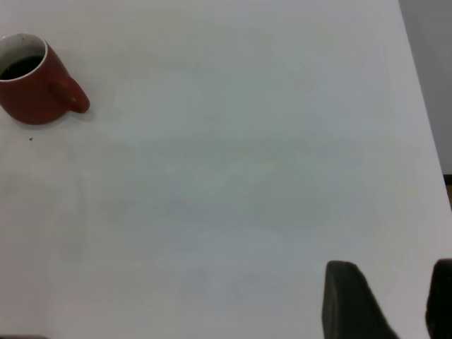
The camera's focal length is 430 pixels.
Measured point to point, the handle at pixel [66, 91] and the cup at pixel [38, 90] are 3.2 centimeters apart.
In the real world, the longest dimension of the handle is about 6.1 centimeters.
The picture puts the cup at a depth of 52.9 centimeters.
